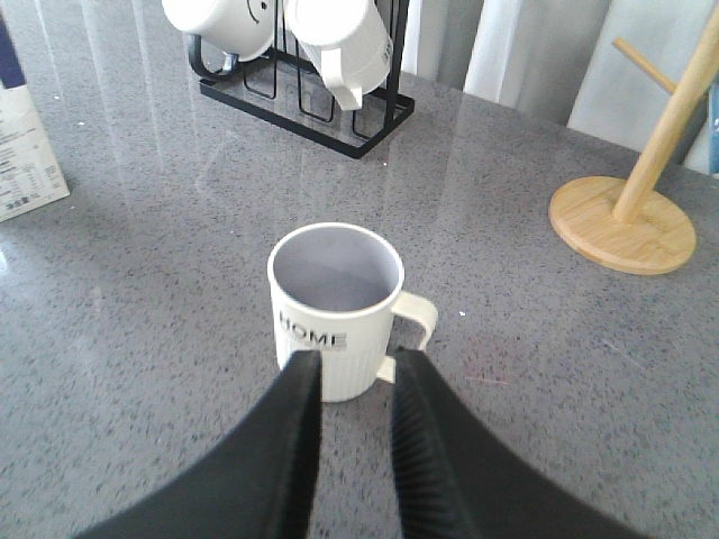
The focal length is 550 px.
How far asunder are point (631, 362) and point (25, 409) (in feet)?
1.407

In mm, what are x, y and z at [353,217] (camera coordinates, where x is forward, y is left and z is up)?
(519, 3, 37)

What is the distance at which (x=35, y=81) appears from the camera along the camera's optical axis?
24.19 inches

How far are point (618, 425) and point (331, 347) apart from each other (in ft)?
0.695

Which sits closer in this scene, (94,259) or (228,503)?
(228,503)

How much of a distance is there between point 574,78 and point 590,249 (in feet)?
0.882

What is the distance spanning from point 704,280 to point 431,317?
310 mm

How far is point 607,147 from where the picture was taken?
2.102 feet

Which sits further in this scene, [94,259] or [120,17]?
[120,17]

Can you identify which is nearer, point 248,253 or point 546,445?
point 546,445

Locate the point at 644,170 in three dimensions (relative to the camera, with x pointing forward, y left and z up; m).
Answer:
(0.500, -0.258, 0.077)

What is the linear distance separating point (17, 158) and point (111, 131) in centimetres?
11.7

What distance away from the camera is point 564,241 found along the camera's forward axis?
1.705ft

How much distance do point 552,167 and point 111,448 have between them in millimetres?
496

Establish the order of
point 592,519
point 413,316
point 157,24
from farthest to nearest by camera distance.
1. point 157,24
2. point 413,316
3. point 592,519

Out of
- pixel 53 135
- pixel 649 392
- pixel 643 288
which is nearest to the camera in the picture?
pixel 649 392

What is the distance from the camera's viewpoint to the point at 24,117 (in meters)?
0.458

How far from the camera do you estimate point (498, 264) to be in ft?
1.612

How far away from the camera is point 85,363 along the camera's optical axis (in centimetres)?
38.5

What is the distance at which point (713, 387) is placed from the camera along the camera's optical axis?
1.360 ft

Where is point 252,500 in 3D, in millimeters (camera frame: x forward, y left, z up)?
(63, 12, -28)

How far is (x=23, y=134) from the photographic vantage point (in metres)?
0.462

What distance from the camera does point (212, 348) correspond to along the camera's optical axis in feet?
1.317
